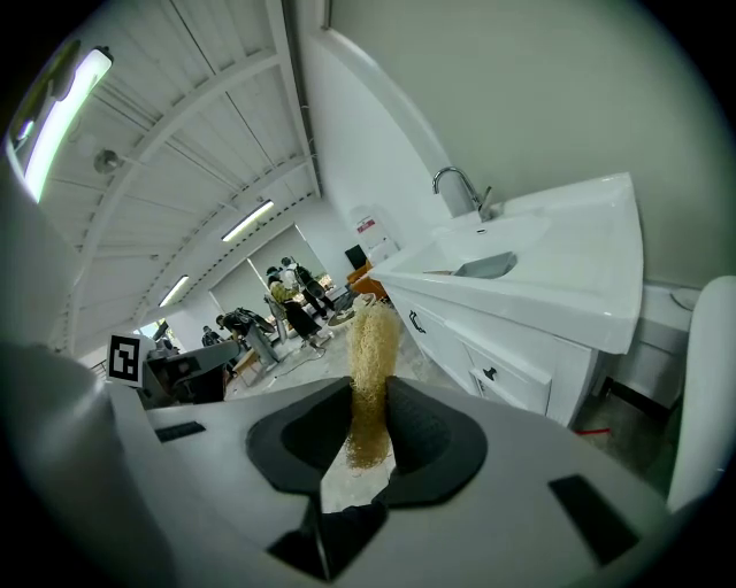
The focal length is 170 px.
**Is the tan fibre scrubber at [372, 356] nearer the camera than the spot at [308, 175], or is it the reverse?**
The tan fibre scrubber at [372, 356] is the nearer one.

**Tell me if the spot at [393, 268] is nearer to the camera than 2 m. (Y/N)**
Y.

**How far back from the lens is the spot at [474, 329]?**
The depth is 330 mm.

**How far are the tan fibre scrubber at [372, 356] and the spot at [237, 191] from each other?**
Approximately 3574 mm.

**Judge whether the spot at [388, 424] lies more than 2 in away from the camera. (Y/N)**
Y.

